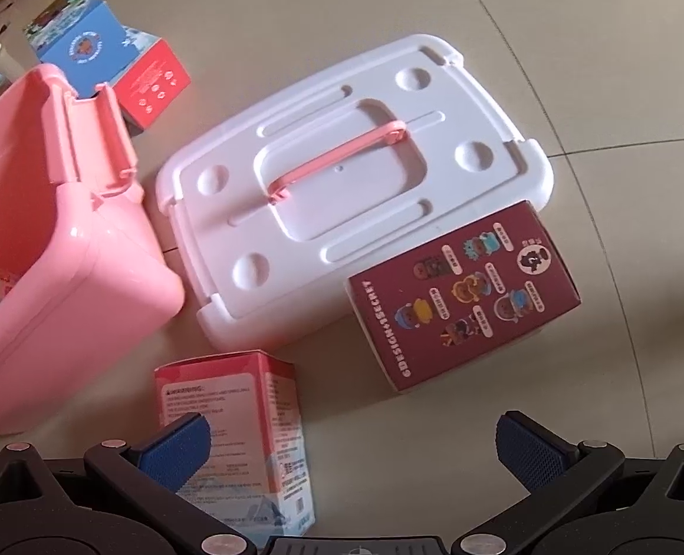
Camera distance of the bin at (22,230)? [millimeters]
322 mm
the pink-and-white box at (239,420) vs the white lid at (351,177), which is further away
the white lid
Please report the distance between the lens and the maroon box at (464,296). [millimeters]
205 mm
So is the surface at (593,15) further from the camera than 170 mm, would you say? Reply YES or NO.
YES
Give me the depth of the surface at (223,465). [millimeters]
218 mm
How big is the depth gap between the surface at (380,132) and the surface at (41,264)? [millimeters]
111 mm
